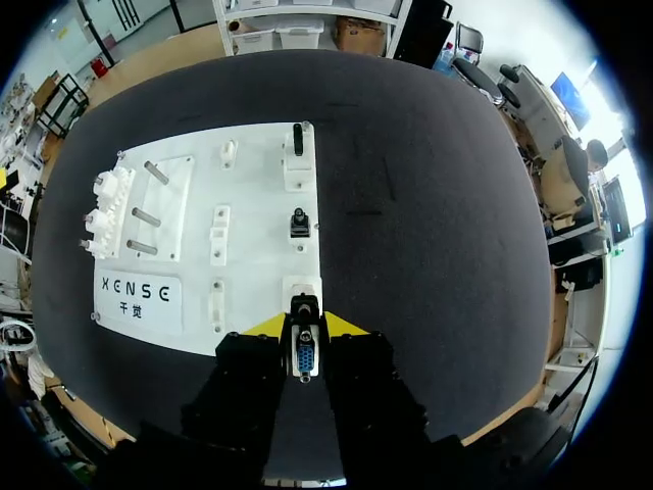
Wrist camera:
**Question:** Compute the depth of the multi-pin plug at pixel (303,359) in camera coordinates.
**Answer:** 9.9 cm

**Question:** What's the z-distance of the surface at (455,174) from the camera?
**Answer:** 23.9 cm

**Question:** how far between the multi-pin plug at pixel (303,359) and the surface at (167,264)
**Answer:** 17.1 cm

